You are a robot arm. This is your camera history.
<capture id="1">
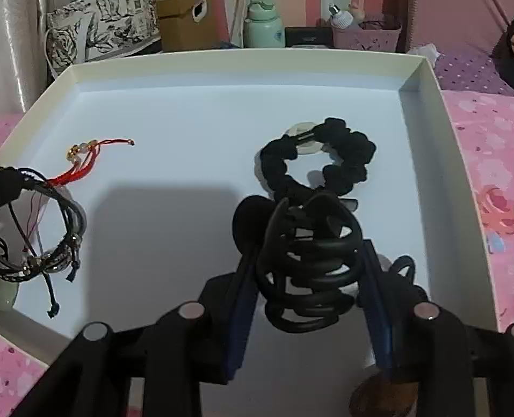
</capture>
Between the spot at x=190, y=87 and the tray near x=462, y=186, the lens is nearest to the tray near x=462, y=186.
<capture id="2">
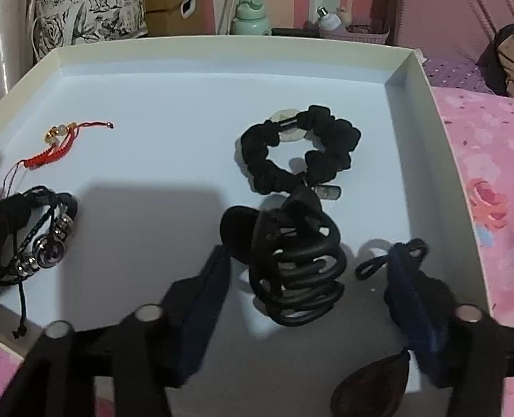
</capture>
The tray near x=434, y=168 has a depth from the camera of sixteen centimetres.
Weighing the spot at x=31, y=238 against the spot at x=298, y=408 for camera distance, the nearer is the spot at x=298, y=408.
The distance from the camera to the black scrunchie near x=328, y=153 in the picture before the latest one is twenty-one centimetres.
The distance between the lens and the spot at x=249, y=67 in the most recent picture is twenty-four centimetres.
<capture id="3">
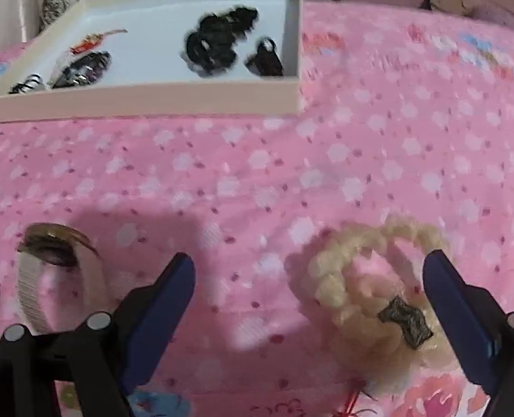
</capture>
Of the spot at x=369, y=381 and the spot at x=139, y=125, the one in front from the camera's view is the spot at x=369, y=381.
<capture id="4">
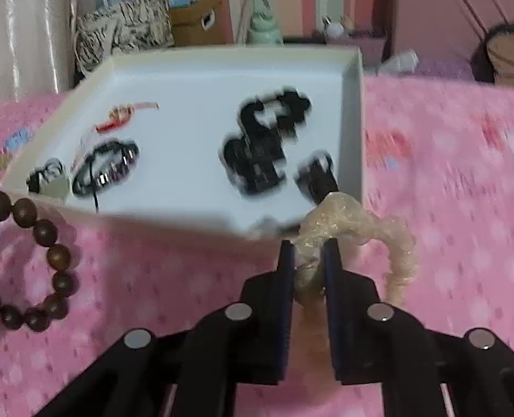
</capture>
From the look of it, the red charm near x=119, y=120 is thirty-four centimetres from the camera.
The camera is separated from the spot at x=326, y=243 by twelve centimetres.
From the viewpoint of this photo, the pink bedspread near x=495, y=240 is nineteen centimetres away.
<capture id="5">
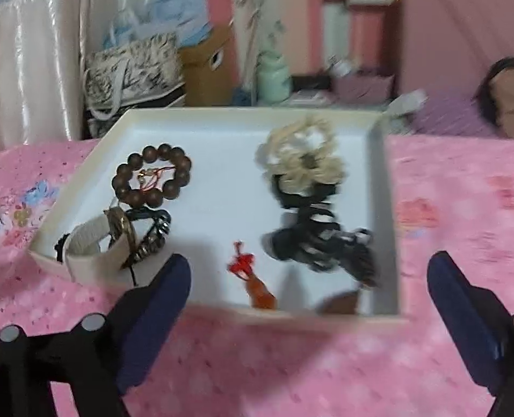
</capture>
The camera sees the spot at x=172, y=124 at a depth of forty-one centimetres.
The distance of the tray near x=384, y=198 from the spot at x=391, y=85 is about eighty centimetres.
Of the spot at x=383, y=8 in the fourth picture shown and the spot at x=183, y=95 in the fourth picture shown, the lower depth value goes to the spot at x=183, y=95 in the fourth picture shown.
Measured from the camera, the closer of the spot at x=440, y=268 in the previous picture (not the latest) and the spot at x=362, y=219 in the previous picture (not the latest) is the spot at x=362, y=219 in the previous picture (not the latest).
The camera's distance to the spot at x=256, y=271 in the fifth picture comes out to twenty-seven centimetres.
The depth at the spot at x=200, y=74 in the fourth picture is thirty-eight centimetres.
